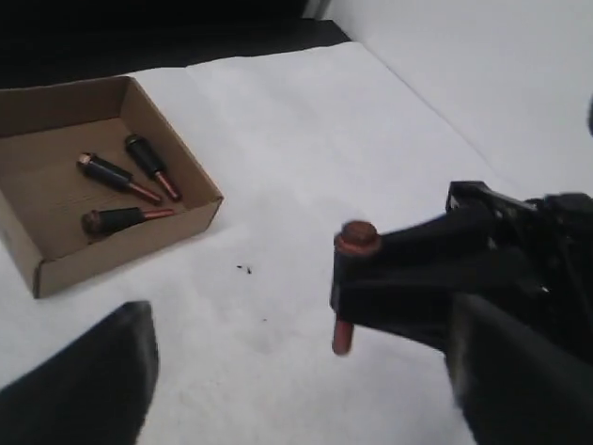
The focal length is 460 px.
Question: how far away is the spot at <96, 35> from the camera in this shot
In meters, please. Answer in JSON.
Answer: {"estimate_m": 0.513}

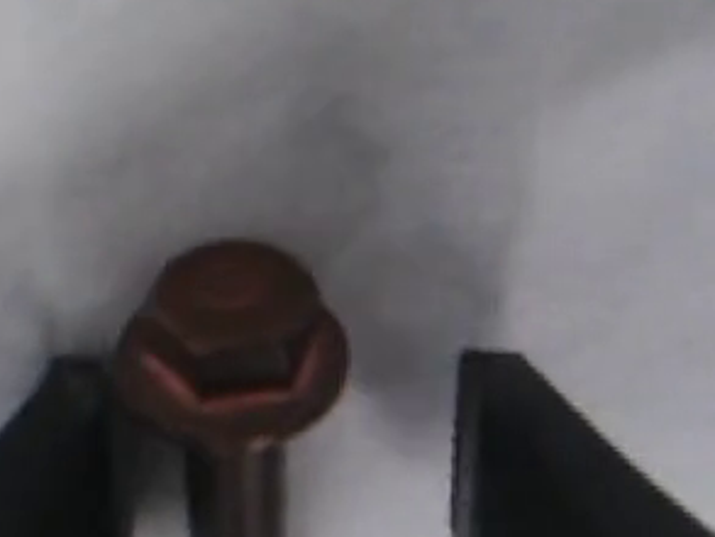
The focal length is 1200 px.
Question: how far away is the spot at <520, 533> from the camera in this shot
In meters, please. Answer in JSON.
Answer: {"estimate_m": 0.098}

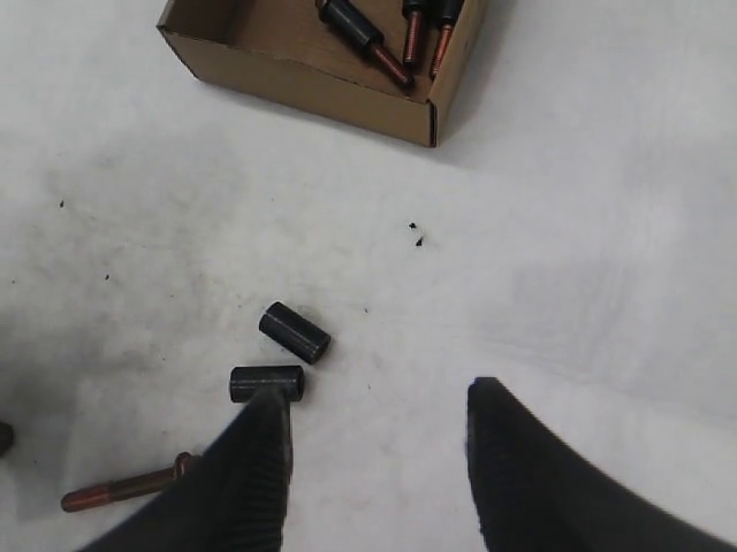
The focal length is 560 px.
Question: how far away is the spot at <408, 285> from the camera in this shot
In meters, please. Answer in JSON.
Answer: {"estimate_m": 0.294}

